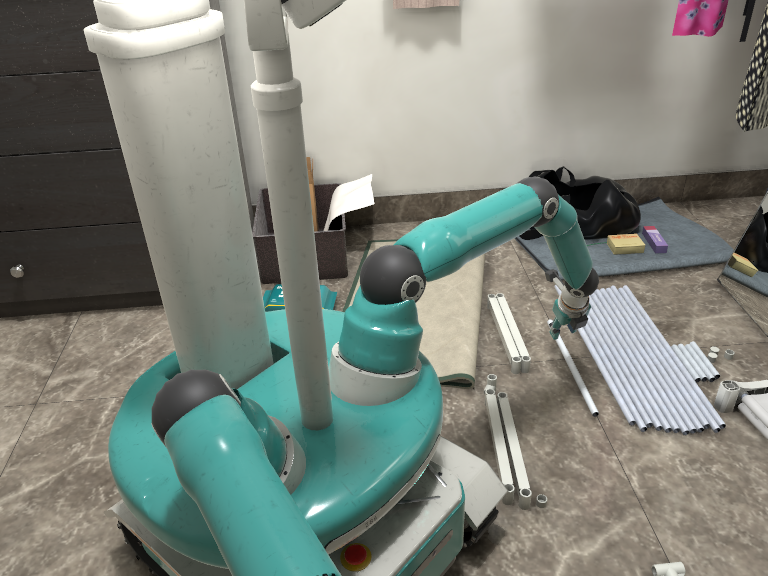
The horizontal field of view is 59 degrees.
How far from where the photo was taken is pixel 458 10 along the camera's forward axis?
2.006 metres

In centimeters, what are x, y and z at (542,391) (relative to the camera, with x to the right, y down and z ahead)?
(38.3, 25.0, 162.4)

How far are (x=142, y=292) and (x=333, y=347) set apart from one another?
1.025 metres

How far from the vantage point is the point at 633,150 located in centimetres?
230.7

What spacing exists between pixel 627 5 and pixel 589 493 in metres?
1.477

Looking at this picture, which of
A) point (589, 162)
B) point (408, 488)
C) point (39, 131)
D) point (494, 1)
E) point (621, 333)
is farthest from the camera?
point (589, 162)

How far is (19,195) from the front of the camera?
68.22 inches

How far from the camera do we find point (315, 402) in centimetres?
101.8

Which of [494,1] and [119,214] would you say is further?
[494,1]

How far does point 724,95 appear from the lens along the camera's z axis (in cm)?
222.6

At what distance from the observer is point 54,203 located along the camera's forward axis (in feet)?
5.751

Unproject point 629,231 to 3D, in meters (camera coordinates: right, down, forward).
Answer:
(0.806, -0.186, 2.208)

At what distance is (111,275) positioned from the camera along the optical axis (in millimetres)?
1885

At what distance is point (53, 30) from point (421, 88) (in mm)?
1057

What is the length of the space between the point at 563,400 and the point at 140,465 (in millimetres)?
986

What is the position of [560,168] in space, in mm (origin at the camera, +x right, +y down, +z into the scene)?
(597, -404, 2273)

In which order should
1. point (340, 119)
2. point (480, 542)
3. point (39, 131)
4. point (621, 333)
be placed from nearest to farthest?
point (480, 542) < point (39, 131) < point (621, 333) < point (340, 119)

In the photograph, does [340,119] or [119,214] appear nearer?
[119,214]

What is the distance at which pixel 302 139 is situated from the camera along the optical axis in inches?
31.74

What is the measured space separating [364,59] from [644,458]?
4.527ft

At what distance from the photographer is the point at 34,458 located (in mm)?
1503

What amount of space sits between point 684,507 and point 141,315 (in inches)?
58.39

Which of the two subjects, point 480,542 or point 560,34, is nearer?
point 480,542
